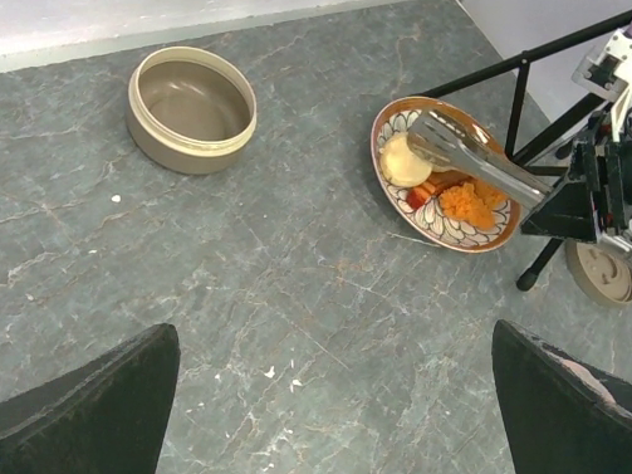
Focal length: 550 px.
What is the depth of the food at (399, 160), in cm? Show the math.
Actual size ≈ 5.7 cm
Opposite edges: (385, 143), (418, 184)
Size in the image = √((418 − 385)² + (184 − 143)²) = 53 px
Distance = focal length × actual size / size in the image = 550 × 5.7 / 53 = 59.2 cm
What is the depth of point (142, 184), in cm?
49.0
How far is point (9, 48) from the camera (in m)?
0.485
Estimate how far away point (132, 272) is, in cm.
45.4
